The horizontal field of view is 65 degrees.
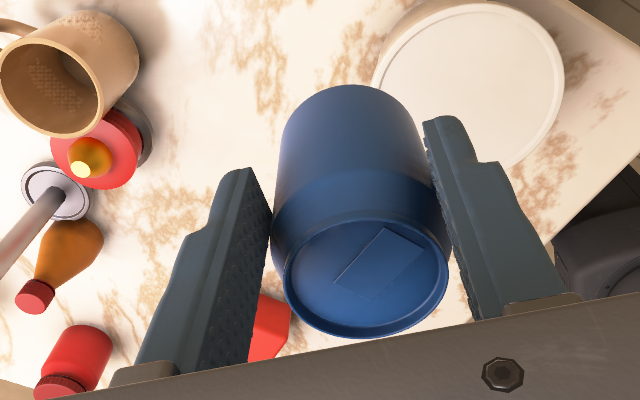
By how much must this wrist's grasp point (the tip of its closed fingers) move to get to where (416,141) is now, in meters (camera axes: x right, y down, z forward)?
(0.026, -0.011, 0.016)

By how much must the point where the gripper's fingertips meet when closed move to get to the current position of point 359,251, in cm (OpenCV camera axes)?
(0.4, 2.3, -1.6)

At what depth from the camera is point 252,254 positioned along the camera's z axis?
0.13m

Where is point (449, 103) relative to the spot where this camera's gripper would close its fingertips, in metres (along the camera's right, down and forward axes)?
(0.089, -0.062, 0.217)

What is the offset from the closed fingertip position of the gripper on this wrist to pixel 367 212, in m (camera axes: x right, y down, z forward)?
(0.005, 0.012, -0.024)

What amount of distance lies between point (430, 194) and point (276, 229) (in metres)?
0.04

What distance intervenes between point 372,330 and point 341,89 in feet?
0.28

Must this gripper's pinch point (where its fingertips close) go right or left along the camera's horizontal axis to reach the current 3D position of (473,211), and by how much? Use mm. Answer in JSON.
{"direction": "right", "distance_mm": 25}

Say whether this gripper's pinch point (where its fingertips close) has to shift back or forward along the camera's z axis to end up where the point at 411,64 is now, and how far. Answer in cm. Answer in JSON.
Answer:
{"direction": "forward", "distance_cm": 20.2}

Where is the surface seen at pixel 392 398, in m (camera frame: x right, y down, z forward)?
(0.009, 0.024, 0.061)

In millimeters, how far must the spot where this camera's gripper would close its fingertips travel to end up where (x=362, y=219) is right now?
30

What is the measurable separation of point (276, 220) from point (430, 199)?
44mm

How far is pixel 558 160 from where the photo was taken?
47.7 centimetres

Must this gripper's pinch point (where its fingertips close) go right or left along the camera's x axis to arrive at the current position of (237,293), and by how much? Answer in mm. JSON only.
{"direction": "left", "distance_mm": 26}

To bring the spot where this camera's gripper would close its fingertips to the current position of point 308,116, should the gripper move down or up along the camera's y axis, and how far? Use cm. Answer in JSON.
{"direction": "up", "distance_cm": 2.1}

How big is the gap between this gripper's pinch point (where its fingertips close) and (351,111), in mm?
26

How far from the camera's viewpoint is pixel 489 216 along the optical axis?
101 mm

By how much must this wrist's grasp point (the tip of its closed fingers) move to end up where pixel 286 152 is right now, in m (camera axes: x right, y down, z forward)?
(-0.018, -0.007, 0.019)

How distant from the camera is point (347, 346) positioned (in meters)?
0.07

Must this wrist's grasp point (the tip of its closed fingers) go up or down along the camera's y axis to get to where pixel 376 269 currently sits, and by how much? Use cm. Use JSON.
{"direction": "down", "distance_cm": 2.8}
